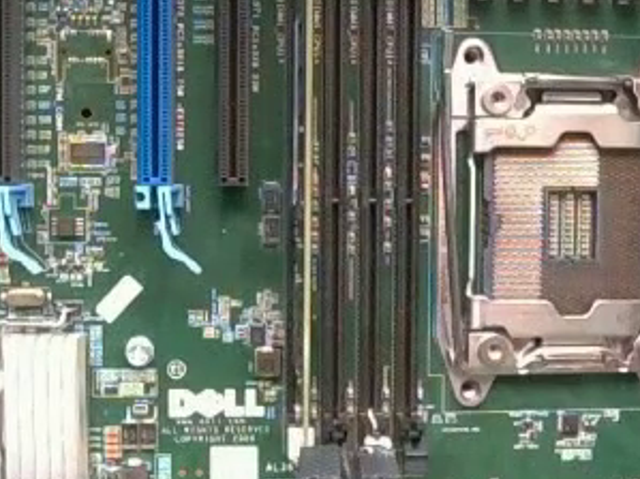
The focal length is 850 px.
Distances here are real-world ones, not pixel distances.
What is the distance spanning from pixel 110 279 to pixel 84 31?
0.068 meters

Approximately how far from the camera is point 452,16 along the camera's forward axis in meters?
0.234

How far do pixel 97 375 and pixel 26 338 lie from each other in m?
0.022

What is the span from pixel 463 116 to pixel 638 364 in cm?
8.6

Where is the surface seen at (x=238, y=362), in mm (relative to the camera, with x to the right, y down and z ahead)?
(-23, 34, 236)

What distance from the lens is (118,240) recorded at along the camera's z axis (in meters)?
0.231

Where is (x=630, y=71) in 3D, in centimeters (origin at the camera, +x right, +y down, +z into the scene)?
(8.8, -4.8, 23.9)

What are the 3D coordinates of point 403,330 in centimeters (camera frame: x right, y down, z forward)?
(2.3, 2.5, 23.6)

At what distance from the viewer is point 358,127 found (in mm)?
232

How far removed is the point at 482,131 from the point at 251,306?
8.0cm

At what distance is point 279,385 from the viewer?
238 millimetres

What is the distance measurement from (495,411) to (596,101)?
0.303ft

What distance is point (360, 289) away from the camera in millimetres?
234

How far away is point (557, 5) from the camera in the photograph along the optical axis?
23.6cm

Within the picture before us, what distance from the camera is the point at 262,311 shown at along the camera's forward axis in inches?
9.28

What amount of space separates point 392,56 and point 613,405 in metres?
0.119

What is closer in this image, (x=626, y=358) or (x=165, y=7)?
(x=165, y=7)

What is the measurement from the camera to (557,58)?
237 mm

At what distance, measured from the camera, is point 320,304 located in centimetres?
23.3
